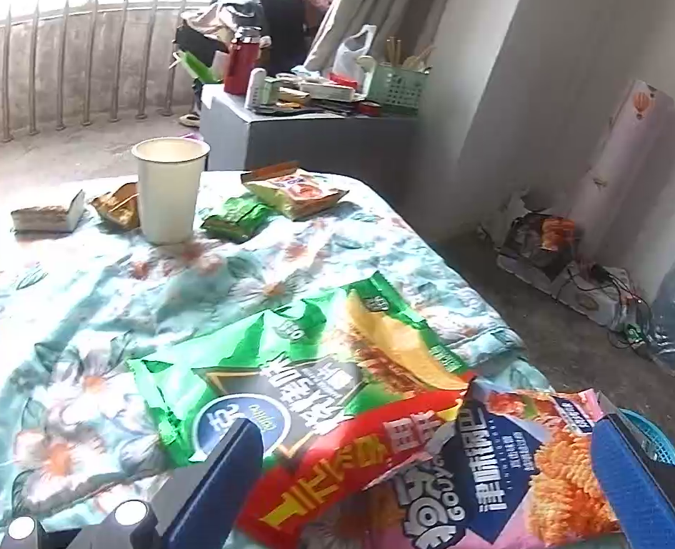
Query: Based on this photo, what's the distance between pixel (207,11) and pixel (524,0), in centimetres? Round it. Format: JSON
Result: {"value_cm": 115}
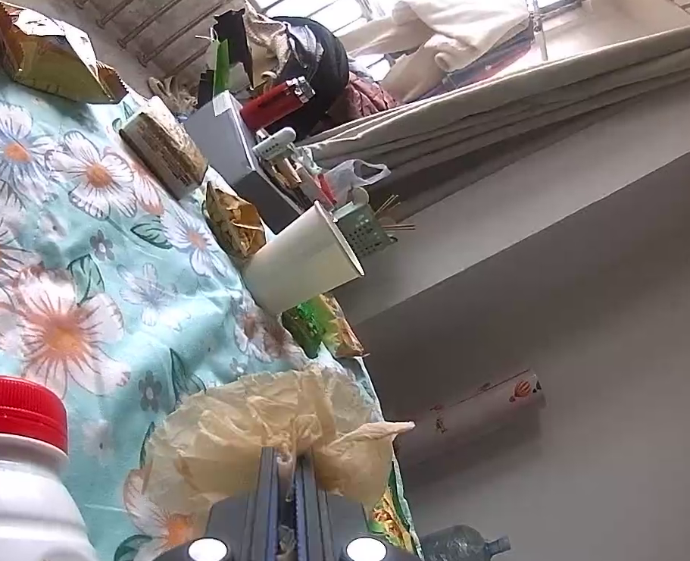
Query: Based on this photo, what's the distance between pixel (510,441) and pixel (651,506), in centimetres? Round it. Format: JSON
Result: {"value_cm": 68}
